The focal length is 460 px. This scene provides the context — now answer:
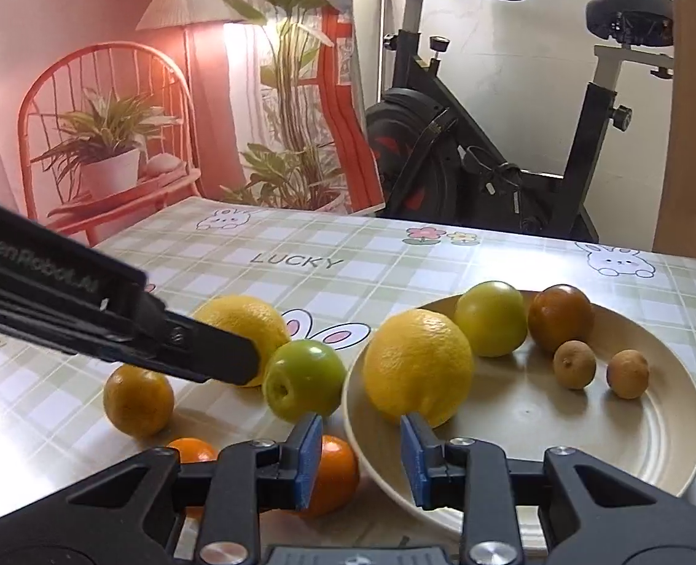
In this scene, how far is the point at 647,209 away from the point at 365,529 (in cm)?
126.0

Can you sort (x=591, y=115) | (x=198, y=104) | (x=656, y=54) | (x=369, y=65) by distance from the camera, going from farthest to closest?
(x=369, y=65), (x=198, y=104), (x=591, y=115), (x=656, y=54)

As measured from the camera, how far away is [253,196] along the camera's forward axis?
3.622ft

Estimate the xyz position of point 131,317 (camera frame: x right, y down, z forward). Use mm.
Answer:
(-53, 8, 105)

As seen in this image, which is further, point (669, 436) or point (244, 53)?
point (244, 53)

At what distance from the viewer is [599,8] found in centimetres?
60.5

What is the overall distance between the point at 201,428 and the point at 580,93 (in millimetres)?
1263

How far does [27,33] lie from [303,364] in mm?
895

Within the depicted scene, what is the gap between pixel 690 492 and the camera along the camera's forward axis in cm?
15.9

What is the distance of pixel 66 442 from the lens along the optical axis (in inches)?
9.24

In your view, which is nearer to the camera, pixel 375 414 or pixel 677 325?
pixel 375 414

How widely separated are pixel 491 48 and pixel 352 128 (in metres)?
0.510

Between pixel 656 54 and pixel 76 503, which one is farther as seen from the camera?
pixel 656 54

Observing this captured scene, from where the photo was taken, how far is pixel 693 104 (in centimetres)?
40.6

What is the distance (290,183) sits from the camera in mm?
1158

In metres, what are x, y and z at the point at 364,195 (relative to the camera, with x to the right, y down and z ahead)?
(0.046, -0.245, 1.280)

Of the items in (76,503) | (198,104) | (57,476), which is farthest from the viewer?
(198,104)

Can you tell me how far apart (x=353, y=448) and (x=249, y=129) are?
3.361 feet

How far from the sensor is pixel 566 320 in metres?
0.245

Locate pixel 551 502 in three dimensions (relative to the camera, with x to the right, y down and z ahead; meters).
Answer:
(0.039, 0.041, 0.074)

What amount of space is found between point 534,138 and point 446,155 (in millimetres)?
331

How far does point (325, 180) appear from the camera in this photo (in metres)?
1.214

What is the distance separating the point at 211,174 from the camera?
3.439ft
